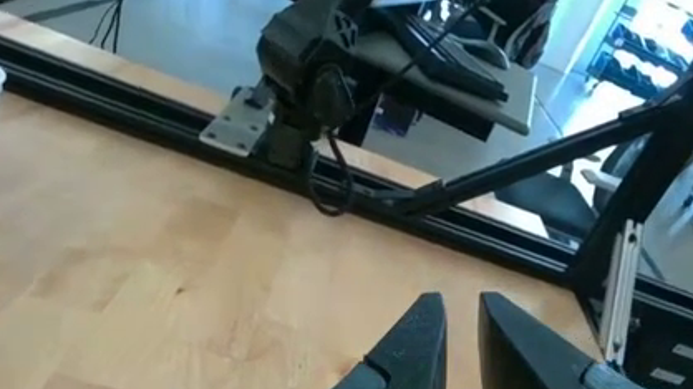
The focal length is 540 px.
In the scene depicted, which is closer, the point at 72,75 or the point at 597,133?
the point at 597,133

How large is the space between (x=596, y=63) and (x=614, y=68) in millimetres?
161

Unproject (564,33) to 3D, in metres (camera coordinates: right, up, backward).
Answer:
(1.943, 1.435, -4.642)

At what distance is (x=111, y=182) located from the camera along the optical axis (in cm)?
47.6

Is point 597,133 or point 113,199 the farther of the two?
point 597,133

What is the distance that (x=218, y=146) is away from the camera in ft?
1.798

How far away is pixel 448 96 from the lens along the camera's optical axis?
90.9 cm

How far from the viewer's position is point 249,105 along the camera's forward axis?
2.118ft

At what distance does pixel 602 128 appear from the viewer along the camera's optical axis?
51.7 centimetres

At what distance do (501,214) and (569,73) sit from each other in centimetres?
446.8

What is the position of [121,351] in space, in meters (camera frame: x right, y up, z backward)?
(-0.132, -0.094, -0.332)

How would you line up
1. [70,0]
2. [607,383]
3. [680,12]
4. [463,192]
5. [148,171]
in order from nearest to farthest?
[607,383] < [148,171] < [463,192] < [70,0] < [680,12]

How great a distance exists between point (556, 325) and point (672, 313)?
0.623 ft

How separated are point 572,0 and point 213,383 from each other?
501.3cm

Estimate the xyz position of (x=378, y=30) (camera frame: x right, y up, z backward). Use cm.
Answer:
(6.5, 31.7, -105.2)

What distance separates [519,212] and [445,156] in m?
2.197

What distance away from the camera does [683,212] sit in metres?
3.735

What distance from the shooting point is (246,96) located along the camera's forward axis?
66.4cm

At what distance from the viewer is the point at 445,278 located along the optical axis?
1.711 feet

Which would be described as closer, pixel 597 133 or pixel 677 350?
pixel 597 133

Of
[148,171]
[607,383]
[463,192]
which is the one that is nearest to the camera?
[607,383]

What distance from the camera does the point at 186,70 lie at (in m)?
2.864

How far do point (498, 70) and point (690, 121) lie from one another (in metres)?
0.716
